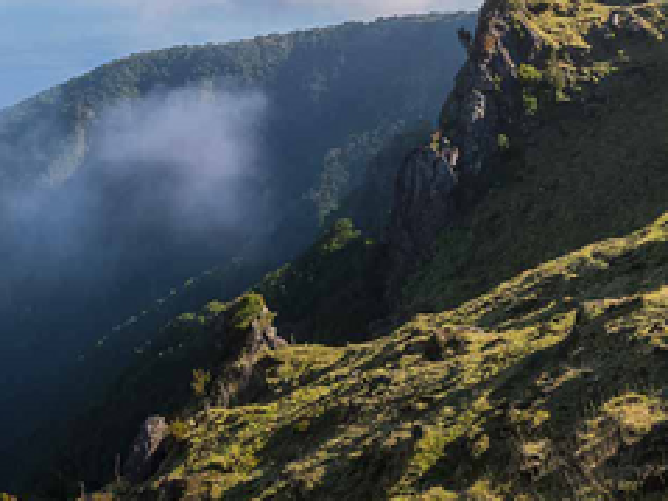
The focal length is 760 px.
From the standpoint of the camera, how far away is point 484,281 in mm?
52513

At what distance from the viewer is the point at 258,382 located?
4180cm

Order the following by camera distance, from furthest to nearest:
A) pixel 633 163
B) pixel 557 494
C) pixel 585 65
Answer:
pixel 585 65, pixel 633 163, pixel 557 494

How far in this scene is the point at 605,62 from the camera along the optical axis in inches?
2395

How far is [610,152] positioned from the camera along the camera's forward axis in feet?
176

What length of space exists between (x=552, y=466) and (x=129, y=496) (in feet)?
75.6

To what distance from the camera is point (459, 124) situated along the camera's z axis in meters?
63.7

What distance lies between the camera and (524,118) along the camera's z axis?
200ft

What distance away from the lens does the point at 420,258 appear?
207 ft

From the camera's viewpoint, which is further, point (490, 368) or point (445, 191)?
point (445, 191)

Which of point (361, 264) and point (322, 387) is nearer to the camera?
point (322, 387)

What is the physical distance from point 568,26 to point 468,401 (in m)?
51.8

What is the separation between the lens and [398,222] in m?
68.5

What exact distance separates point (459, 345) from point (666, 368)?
11.0 metres

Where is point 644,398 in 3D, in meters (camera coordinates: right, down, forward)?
(6.97, 3.20, 18.16)

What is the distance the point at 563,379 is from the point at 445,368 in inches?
261

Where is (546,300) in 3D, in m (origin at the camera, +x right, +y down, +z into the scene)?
(8.72, 1.85, 32.44)

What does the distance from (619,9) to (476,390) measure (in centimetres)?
5391

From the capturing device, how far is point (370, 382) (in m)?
30.0

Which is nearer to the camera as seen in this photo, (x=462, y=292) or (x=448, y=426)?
(x=448, y=426)

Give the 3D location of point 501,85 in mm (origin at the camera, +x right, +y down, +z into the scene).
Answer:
(13867, -14035, 62569)

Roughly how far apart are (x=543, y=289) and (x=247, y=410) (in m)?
14.6

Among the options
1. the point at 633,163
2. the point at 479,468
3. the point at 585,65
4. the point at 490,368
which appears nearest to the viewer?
the point at 479,468
